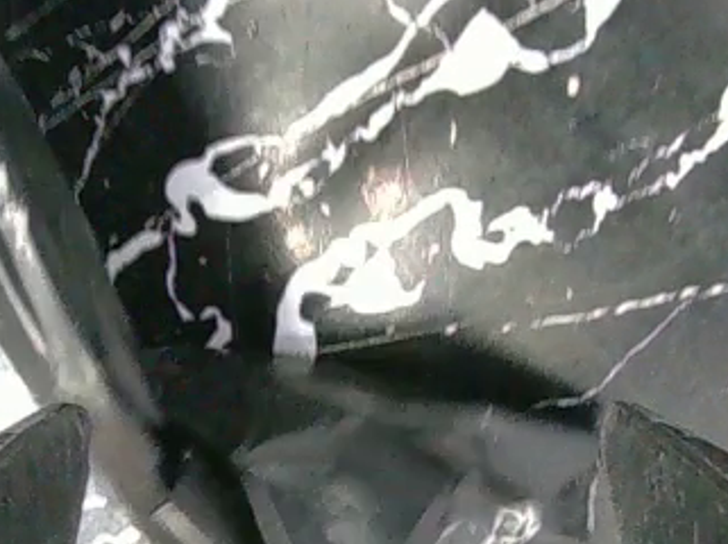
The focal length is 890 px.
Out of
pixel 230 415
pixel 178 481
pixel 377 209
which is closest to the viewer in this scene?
pixel 178 481

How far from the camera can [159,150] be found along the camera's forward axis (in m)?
0.226

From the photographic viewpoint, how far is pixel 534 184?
0.705 feet

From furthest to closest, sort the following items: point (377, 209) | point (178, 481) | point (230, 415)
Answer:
point (377, 209)
point (230, 415)
point (178, 481)

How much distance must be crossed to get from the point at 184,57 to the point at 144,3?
0.052ft

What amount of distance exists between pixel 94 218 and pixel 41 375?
8.1cm

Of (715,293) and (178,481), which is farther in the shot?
(715,293)

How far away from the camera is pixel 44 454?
0.124m

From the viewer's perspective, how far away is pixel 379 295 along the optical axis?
228 mm

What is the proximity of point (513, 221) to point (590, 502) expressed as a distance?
80 millimetres

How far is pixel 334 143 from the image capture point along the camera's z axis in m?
0.219

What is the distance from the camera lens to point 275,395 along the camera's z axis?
0.216 meters

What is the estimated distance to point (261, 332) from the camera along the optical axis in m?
0.236

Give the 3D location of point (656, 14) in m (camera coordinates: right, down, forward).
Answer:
(0.065, -0.057, 0.200)

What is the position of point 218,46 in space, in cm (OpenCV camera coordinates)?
(-3.5, -5.4, 21.7)

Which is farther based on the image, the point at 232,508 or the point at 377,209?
the point at 377,209

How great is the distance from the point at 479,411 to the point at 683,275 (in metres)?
0.062

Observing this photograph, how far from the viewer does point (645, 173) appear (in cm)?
21.0

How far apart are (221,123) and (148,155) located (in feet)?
0.070

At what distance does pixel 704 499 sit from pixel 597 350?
0.399 ft

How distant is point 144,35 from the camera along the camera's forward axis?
0.218m

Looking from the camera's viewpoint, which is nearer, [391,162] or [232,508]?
[232,508]

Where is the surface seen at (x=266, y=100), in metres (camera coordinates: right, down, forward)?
(-0.024, -0.042, 0.219)
